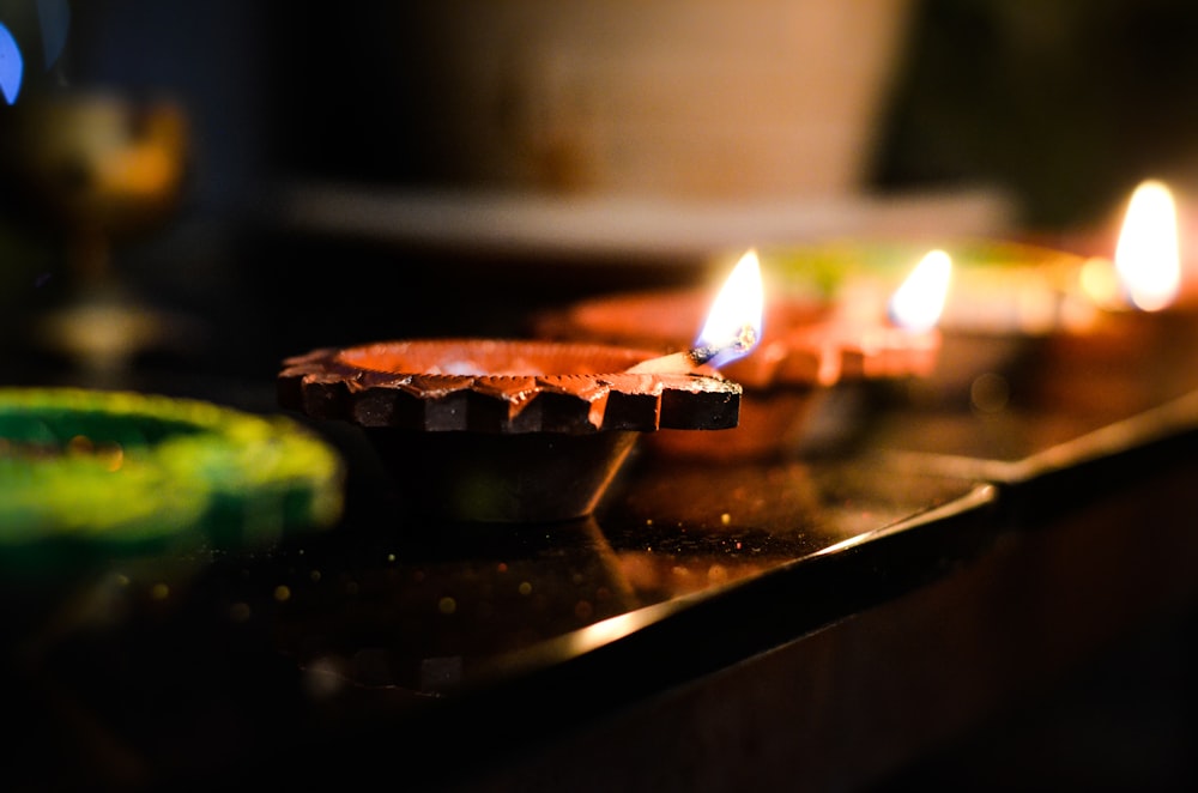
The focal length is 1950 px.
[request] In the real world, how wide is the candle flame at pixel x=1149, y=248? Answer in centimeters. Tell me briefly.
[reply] Around 1.6 centimeters, I'd say.
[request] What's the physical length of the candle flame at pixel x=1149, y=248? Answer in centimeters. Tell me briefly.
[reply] It comes to about 3.3 centimeters.
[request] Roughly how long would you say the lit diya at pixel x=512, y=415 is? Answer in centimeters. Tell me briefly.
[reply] It's 7.1 centimeters long.
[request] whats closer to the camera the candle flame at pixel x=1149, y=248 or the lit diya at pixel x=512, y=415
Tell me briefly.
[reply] The lit diya, I think.
